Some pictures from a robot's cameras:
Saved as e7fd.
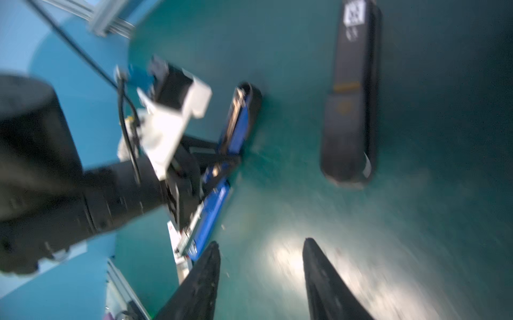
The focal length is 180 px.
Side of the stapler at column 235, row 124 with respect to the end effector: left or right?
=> Left.
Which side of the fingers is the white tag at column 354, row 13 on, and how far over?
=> Right by 7.7 centimetres.
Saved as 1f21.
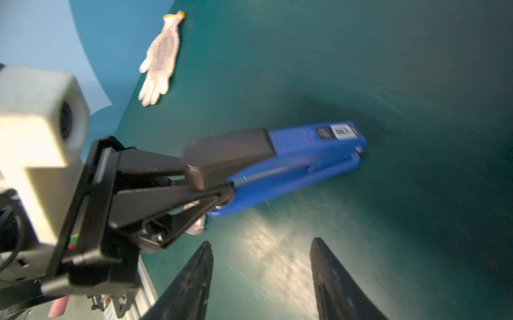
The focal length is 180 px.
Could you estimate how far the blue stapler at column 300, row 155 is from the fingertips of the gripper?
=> 6.8 centimetres.
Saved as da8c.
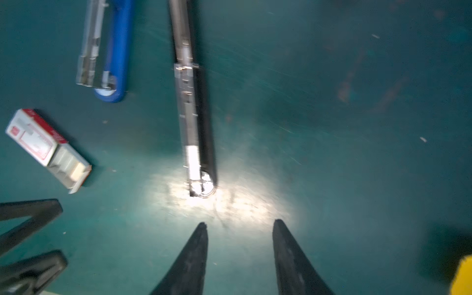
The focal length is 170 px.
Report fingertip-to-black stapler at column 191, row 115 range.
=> 12.8 centimetres.
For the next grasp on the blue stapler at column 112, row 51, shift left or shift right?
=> Left.
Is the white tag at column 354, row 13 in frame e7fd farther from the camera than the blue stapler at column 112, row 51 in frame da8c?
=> No.
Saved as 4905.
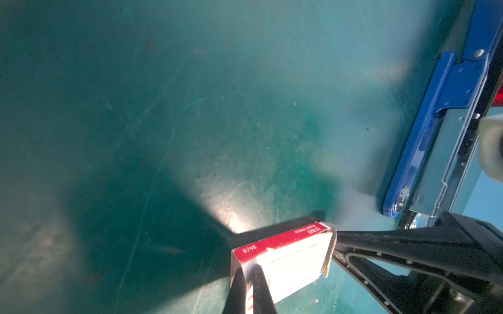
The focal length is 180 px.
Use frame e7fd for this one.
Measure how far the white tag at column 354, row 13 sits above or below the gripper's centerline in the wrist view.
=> Up by 11.1 centimetres.
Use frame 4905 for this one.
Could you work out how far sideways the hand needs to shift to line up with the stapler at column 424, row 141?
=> Right by 16.4 centimetres.
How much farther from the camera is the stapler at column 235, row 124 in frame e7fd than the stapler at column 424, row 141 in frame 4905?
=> 6.6 centimetres.
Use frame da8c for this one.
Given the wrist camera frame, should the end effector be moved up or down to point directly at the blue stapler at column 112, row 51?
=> Up.
